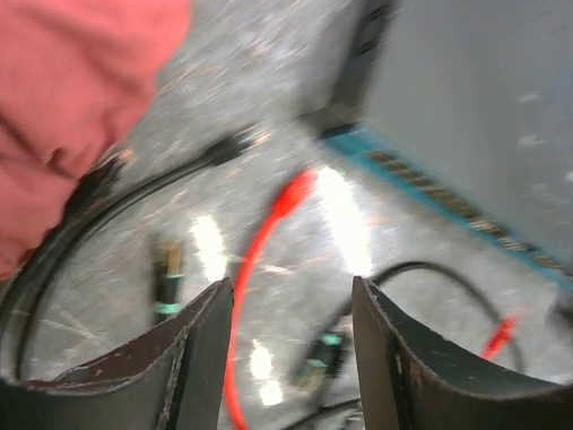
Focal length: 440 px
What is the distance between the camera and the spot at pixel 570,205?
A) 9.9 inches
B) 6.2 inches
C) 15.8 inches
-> C) 15.8 inches
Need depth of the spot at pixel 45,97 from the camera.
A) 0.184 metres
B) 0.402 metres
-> A) 0.184 metres
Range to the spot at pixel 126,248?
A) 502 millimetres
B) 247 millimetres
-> B) 247 millimetres
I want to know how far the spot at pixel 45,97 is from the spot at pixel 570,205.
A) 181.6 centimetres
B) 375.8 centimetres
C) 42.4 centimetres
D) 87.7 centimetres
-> C) 42.4 centimetres
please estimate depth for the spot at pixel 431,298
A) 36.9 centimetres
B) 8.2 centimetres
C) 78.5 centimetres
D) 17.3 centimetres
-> A) 36.9 centimetres
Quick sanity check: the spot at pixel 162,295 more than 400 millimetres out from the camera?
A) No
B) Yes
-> A) No
